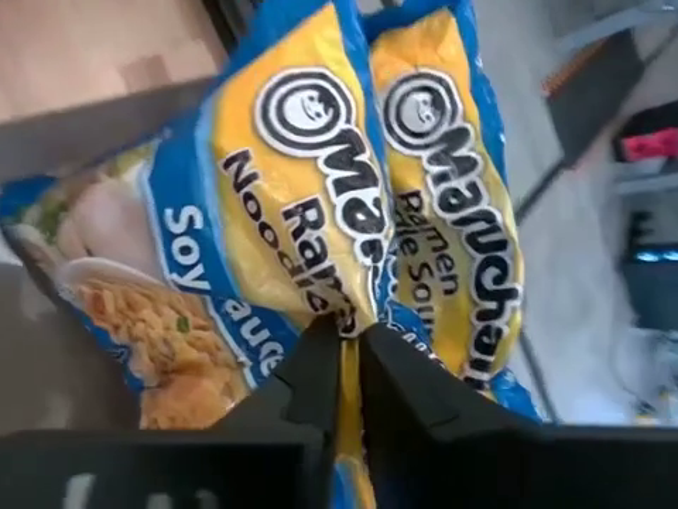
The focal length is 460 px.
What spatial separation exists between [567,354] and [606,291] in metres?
0.571

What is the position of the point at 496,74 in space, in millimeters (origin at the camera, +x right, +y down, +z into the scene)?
(632, -729, 1923)

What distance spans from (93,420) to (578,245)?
256.8 cm

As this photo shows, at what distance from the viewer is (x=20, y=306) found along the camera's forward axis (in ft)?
0.448

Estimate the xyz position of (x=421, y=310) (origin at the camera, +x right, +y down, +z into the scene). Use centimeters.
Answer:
(2.5, 1.7, 14.3)

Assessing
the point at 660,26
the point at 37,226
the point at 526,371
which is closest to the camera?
the point at 37,226

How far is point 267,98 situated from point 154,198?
0.118 ft

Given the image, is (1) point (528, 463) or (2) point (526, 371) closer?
(1) point (528, 463)

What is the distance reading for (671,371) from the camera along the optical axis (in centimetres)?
328.0

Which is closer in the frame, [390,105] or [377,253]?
[377,253]

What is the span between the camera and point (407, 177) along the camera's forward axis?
13.1 cm

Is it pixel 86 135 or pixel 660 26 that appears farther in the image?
pixel 660 26

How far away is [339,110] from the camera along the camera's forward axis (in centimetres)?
10.5

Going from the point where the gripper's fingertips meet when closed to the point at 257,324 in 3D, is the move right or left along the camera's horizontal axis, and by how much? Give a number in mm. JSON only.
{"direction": "left", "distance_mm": 21}

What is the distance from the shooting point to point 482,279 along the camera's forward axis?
0.135 m

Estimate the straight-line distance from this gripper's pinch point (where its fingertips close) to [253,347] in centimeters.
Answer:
2.4

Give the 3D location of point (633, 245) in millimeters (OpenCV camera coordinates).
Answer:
(1742, -54, 2881)

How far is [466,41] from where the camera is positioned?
0.132 m

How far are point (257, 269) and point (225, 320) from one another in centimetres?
2.1

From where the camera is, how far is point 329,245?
0.097 metres

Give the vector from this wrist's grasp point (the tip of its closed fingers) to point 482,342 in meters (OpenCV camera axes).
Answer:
(0.040, 0.006, 0.024)

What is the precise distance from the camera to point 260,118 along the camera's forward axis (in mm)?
102

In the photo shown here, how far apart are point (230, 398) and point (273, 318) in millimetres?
29

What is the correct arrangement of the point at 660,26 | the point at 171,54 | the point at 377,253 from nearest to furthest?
the point at 377,253 → the point at 171,54 → the point at 660,26

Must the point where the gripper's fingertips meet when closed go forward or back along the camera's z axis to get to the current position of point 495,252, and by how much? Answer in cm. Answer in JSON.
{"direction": "forward", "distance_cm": 2.4}

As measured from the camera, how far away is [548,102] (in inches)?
87.66
